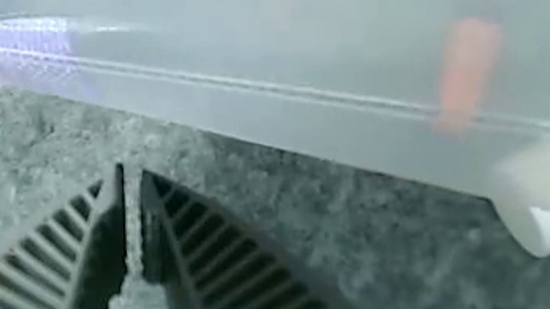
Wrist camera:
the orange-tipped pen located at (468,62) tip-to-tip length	0.026 m
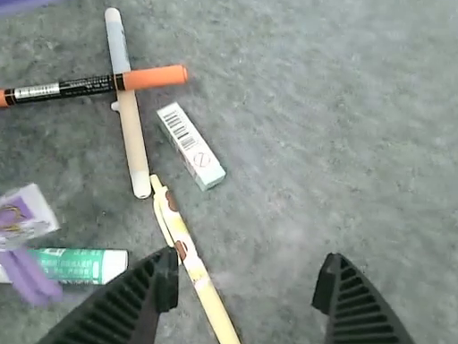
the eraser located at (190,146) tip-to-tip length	0.064 m
